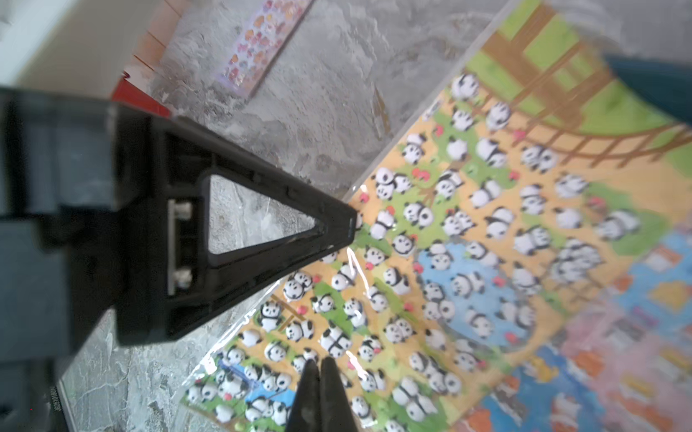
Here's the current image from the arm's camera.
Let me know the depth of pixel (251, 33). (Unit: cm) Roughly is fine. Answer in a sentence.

The depth of pixel (251, 33) is 38 cm.

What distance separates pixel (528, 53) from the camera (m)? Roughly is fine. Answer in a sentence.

The camera is separated from pixel (528, 53) by 0.12 m.

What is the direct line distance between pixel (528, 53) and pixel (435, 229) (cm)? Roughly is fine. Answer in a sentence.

A string stretched from pixel (528, 53) to pixel (435, 229) would measure 8 cm.

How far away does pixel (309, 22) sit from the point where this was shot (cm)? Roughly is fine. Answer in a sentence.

Seen from the camera, pixel (309, 22) lies at a depth of 33 cm.

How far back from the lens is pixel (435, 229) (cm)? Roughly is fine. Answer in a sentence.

The depth of pixel (435, 229) is 13 cm.

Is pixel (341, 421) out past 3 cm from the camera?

Yep

